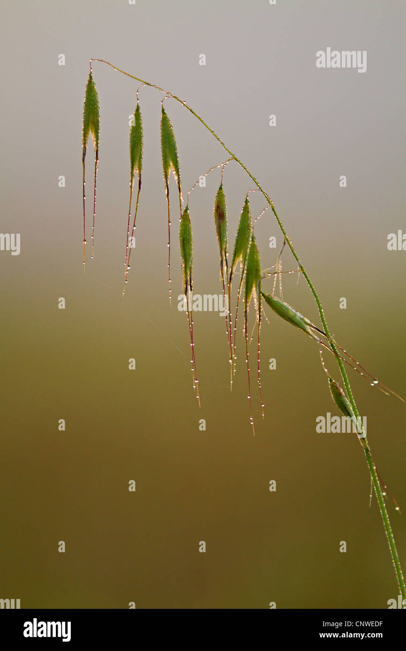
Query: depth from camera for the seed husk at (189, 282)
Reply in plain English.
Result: The camera is 5.4 in from the seed husk at (189, 282).
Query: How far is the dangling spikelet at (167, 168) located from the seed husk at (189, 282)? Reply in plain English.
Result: It's about 1.3 in.
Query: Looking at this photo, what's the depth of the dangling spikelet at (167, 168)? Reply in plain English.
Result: Its depth is about 5.3 in.
